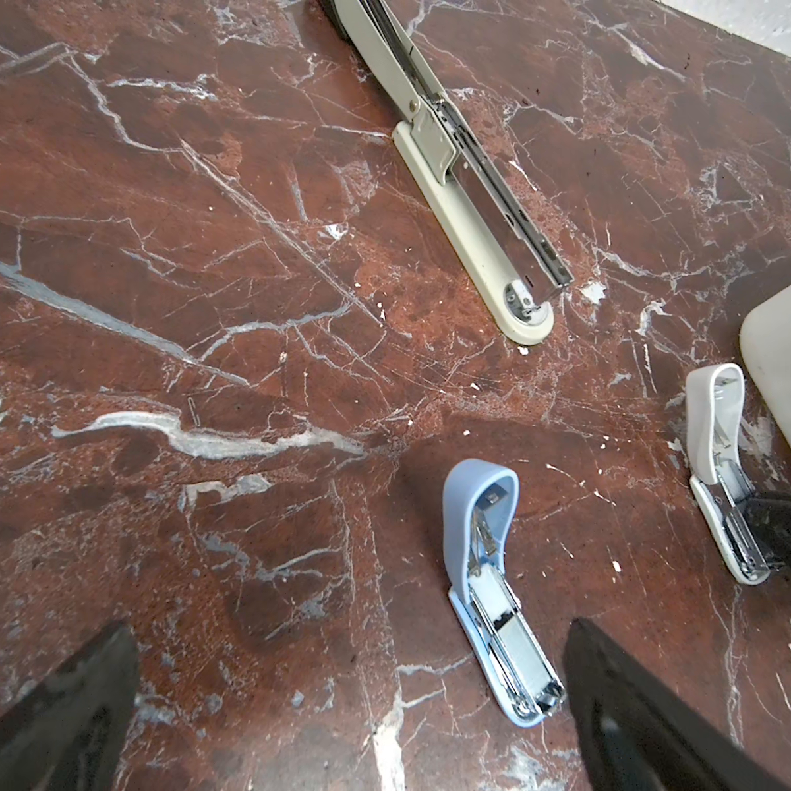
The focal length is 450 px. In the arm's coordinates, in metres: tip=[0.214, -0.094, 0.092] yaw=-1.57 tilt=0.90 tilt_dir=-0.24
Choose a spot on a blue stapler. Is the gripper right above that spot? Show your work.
Blue stapler: pixel (480, 487)
Spot straight below the gripper: (280, 624)
Error right in the image ~ 0.058 m
Error up in the image ~ 0.041 m
Image right, in the arm's axes = (cos(yaw), sin(yaw)) = (cos(-1.57), sin(-1.57)) = (0.001, -1.000)
Image up, in the arm's axes = (-sin(yaw), cos(yaw)) = (1.000, 0.001)
Move = error right * image right + error up * image up = 0.058 * (0.001, -1.000) + 0.041 * (1.000, 0.001) = (0.041, -0.058) m
New position = tip + move = (0.214, -0.094) + (0.041, -0.058) = (0.255, -0.152) m
Length of the move = sqrt(0.041**2 + (-0.058)**2) = 0.071 m
Lined up (within 0.02 m)? 0.071 >= 0.02, so no
